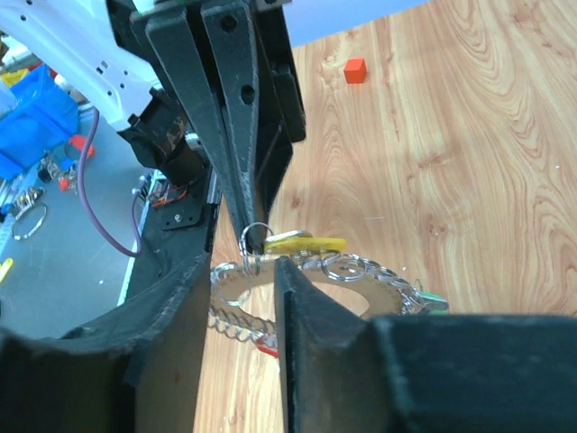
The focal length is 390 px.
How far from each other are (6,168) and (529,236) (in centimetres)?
95.5

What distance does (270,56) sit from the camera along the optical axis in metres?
0.21

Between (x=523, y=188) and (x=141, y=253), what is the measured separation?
1.581 ft

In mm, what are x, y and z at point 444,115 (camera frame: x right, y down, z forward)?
(192, -126, 497)

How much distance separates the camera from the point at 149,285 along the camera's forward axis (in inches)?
20.23

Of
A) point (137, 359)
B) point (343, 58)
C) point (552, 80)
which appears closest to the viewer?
point (137, 359)

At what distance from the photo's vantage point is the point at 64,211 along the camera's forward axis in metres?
0.68

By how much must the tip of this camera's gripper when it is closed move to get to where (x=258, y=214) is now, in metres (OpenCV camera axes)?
(0.002, -0.018, 0.051)

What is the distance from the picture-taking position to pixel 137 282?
0.52 metres

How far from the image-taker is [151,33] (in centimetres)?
17.4

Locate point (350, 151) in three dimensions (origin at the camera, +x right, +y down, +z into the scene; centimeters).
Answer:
(8.0, -8.6, 52.0)

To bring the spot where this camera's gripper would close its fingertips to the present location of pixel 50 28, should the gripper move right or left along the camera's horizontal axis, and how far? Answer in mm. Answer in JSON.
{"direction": "left", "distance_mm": 240}

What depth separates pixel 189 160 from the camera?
56.5 cm

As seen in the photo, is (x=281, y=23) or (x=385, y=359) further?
(x=281, y=23)

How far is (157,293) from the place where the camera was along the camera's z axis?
9.9cm

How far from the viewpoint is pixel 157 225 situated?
0.57 metres

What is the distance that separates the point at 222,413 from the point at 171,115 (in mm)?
365

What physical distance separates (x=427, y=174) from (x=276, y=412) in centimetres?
30.6

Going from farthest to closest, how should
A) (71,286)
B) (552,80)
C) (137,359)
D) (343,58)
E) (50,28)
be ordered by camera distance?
(343,58), (71,286), (552,80), (50,28), (137,359)

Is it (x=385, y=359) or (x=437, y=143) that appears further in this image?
(x=437, y=143)

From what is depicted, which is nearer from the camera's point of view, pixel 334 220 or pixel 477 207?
pixel 477 207

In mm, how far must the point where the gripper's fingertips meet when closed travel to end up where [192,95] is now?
93

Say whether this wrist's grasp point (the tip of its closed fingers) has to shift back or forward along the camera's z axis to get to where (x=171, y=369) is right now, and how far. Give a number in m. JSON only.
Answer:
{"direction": "back", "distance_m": 0.060}

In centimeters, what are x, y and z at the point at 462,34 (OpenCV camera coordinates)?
(24.3, -25.6, 56.1)

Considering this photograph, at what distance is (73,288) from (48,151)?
40.7cm

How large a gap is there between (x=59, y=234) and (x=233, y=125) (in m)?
0.60

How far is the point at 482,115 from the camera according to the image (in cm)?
47.6
